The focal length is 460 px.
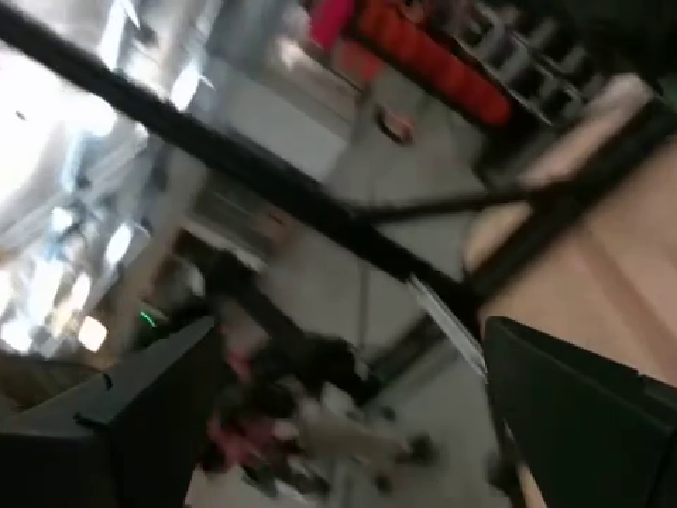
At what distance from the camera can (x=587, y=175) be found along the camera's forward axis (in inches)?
21.83

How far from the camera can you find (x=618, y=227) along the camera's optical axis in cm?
52.4

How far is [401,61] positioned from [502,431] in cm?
220.4

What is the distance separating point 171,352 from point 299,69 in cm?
518.7

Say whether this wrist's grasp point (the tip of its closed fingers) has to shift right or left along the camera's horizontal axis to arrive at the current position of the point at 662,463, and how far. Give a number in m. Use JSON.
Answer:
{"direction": "right", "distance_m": 0.039}

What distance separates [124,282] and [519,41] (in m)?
4.242

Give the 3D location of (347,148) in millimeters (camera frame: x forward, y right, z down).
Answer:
(5188, 92, -1188)

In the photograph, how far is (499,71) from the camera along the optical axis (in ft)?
6.608

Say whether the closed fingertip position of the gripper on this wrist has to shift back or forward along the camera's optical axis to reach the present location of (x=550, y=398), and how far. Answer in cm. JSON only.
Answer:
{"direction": "back", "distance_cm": 2.6}

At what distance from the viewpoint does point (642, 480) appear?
65 millimetres

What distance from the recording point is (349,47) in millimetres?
2421

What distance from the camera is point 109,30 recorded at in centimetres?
370.6

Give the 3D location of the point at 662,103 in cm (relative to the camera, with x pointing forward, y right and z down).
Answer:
(54.3, 36.7, -17.1)

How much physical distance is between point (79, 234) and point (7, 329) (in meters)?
1.136

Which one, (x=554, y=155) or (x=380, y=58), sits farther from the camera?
(x=380, y=58)

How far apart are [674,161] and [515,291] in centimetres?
22.4

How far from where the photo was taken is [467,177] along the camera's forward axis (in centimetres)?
292.7

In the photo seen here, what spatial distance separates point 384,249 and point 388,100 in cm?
218.1

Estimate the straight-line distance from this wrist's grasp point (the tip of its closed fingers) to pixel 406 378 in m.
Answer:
0.681

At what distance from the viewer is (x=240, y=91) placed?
16.432ft

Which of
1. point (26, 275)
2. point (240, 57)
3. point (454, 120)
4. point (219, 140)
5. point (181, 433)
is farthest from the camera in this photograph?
point (240, 57)

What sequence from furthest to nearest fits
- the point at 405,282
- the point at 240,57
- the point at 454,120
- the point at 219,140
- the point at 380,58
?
the point at 240,57 → the point at 454,120 → the point at 380,58 → the point at 405,282 → the point at 219,140

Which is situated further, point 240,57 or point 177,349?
point 240,57

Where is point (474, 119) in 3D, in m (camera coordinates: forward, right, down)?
(2.533, 0.733, -0.732)

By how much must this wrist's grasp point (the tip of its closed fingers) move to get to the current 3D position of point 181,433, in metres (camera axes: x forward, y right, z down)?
(-0.030, -0.031, 0.013)

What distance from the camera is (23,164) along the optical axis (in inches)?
146.15

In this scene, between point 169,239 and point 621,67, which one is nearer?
point 621,67
